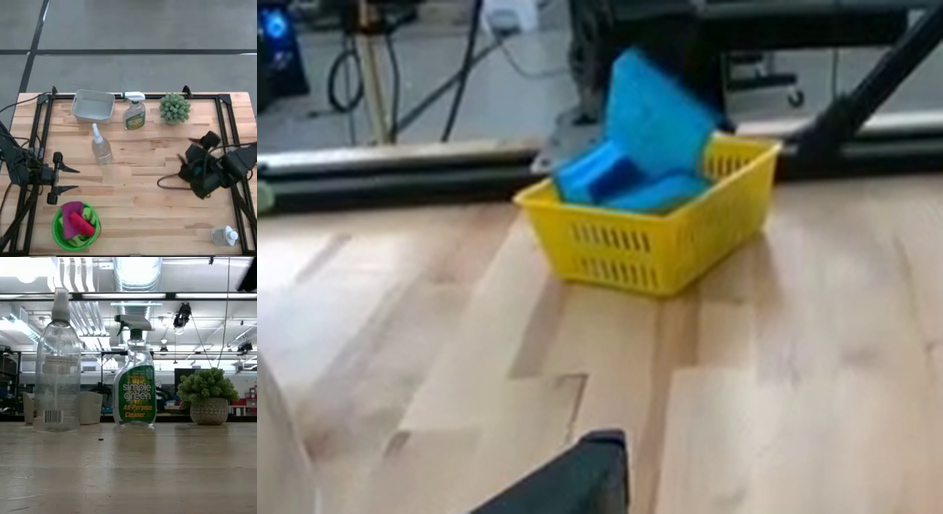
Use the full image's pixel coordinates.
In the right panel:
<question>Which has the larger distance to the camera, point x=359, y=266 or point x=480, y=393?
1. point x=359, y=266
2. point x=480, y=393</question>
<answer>1</answer>
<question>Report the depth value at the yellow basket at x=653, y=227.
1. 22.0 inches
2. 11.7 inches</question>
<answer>1</answer>
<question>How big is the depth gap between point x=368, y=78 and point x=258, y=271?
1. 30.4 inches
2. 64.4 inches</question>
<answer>1</answer>
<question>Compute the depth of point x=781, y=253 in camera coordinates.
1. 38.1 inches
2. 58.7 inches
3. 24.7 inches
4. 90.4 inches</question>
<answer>3</answer>
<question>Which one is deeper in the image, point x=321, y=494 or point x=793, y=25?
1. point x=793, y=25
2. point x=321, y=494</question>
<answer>1</answer>
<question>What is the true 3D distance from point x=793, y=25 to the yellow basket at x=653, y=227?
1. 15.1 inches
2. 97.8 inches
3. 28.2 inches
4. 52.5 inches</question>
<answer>3</answer>
